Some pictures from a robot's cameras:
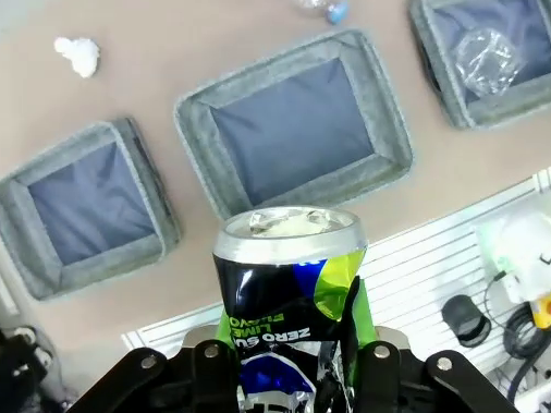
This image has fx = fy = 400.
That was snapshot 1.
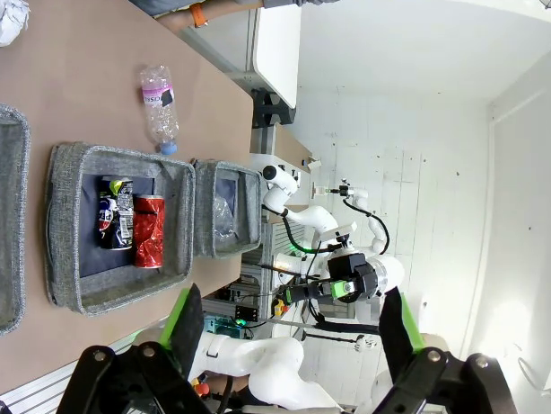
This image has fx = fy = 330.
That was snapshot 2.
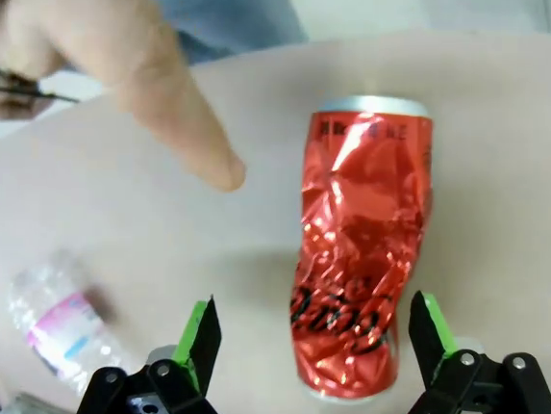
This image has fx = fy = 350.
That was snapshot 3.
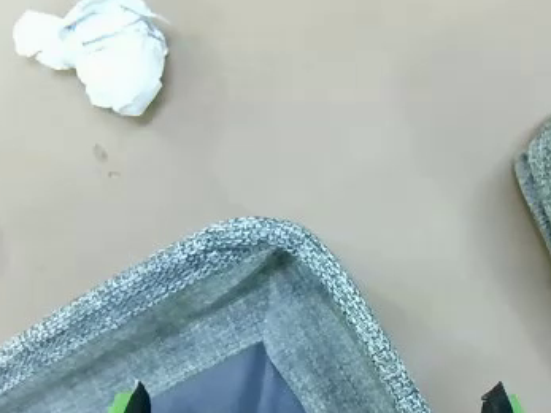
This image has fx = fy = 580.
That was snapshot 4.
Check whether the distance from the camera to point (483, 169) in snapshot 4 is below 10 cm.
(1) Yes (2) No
2
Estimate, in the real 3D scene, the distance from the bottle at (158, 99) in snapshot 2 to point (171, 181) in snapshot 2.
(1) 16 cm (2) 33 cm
1
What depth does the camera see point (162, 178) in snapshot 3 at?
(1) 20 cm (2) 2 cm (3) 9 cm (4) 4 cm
1
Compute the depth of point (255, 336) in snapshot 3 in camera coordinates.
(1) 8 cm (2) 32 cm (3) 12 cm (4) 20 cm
4
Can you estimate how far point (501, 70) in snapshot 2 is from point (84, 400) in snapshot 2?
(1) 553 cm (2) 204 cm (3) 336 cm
3
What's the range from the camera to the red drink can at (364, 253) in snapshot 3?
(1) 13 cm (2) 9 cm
1
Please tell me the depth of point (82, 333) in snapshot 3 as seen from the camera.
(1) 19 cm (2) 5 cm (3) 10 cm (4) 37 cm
1
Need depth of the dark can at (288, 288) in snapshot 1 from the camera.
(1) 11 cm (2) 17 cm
1
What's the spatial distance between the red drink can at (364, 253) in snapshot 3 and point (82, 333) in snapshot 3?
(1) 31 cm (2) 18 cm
2
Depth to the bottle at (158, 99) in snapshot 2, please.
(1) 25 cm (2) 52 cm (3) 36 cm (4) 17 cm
2
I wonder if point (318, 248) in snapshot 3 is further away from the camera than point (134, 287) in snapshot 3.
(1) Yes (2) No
2
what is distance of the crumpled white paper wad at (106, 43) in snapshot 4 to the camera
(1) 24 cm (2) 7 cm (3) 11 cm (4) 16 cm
1
